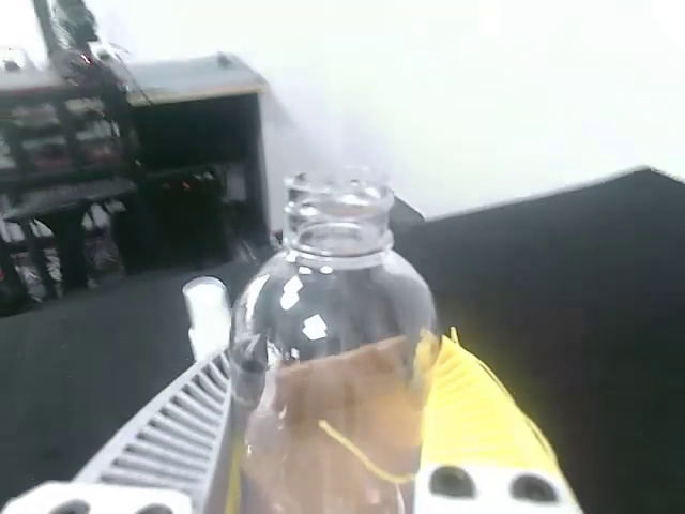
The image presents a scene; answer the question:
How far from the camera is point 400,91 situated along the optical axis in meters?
1.341

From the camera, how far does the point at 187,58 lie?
2073mm

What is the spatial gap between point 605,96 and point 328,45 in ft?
3.305

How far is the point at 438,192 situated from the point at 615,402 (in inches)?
38.78

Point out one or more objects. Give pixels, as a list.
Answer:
- clear bottle (335,353)

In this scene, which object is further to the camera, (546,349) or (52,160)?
(52,160)

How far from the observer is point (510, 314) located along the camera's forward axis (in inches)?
18.63

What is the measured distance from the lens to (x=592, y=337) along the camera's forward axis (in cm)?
43.7

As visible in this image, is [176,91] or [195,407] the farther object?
[176,91]

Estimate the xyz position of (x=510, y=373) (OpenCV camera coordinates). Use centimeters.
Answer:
(14.7, 9.9, 40.1)

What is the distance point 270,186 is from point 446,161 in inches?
41.14

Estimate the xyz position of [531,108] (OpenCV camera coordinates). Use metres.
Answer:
(0.396, -0.284, 0.962)

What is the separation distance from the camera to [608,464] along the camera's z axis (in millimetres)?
320

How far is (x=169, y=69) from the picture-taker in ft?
6.659

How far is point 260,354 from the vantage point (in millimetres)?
95

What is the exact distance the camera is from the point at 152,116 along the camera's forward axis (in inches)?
70.54

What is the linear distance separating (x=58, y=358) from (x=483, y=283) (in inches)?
16.57

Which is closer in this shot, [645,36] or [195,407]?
[195,407]
